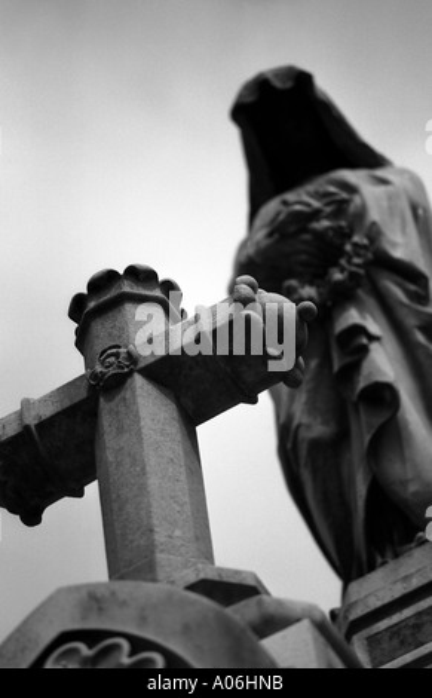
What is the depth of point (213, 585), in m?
5.168
